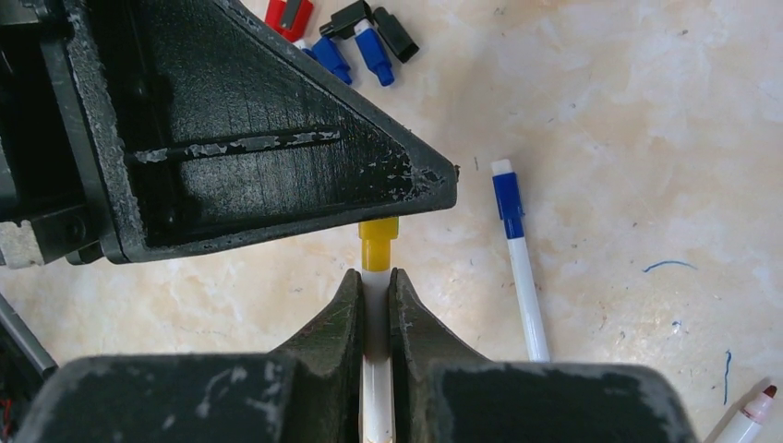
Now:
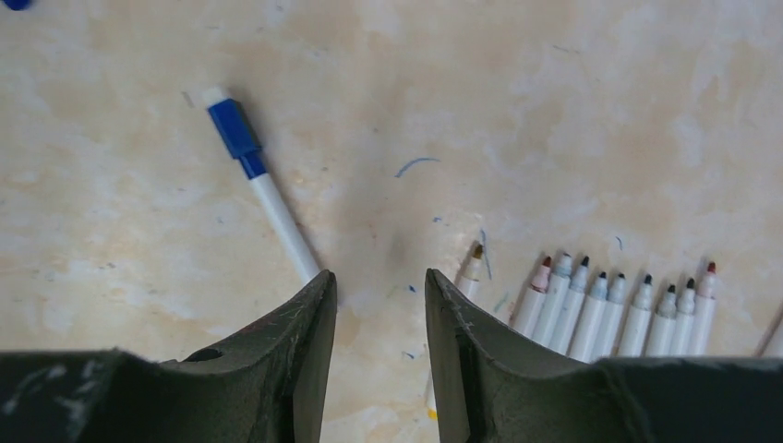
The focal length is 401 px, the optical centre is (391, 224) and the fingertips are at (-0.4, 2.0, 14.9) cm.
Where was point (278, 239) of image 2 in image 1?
[514, 292]
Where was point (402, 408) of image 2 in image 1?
out of view
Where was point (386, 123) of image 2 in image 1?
[648, 220]
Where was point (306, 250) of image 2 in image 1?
[536, 309]
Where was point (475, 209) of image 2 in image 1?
[725, 326]
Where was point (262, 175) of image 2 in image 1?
[519, 238]
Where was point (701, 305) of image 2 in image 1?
out of view
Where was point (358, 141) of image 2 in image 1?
[614, 230]
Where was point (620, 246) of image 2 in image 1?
out of view
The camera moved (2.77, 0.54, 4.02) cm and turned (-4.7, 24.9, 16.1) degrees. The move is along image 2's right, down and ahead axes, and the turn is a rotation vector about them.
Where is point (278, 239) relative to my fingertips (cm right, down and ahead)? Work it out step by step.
In image 1: (514, 292)
Lens distortion: small
With the camera's turn undone = (514, 292) rotated by (4.7, -24.9, -16.1) degrees = (346, 245)
Shift in x = 346 - 278 = 68 px
Pixels from centre = 346 - 391 = -45 px
Depth = (focal length · move right - pixels from centre · move ahead) / shift = (401 · 2.77 - (-45) · 4.02) / 68 = (1110.77 - (-180.9)) / 68 = 1291.67 / 68 = 19.0 cm
Right of the camera = (x - centre x) · depth / focal length = (278 - 391) · 19.0 / 401 = -5.4 cm
Down from the camera = (y - centre y) · depth / focal length = (239 - 224) · 19.0 / 401 = 0.7 cm
From the fingertips = (right, down, depth) - fingertips = (-5.4, 0.7, 19.0) - (-0.4, 2.0, 14.9) = (-5.0, -1.3, 4.1) cm
Between the fingers? no
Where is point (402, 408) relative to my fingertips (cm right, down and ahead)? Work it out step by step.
In image 1: out of view, so can't triangulate
Estimated depth ≈ 20.0 cm
Right of the camera = (x - centre x) · depth / focal length = (402 - 391) · 20.0 / 401 = 0.5 cm
Down from the camera = (y - centre y) · depth / focal length = (408 - 224) · 20.0 / 401 = 9.2 cm
From the fingertips = (right, down, depth) - fingertips = (0.5, 9.2, 20.0) - (-0.4, 2.0, 14.9) = (0.9, 7.2, 5.1) cm
Between the fingers? no
